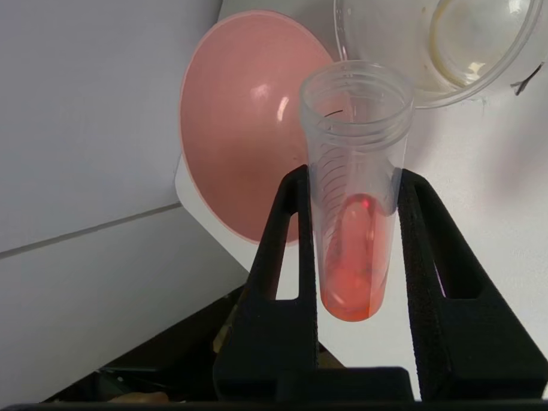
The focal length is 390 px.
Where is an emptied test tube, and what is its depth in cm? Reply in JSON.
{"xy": [358, 233], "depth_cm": 12.4}
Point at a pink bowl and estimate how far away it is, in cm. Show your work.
Position in the image: (259, 52)
Edge pixels: (220, 219), (272, 11)
Span in pixels = sqrt((272 - 220)^2 + (219 - 11)^2) = 214 px
True span ≈ 14.8 cm
Distance = focal length * true span / span in pixels = 390 * 14.8 / 214 = 27.0 cm
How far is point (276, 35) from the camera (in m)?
0.245
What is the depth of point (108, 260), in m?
0.433
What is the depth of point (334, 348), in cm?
36.1
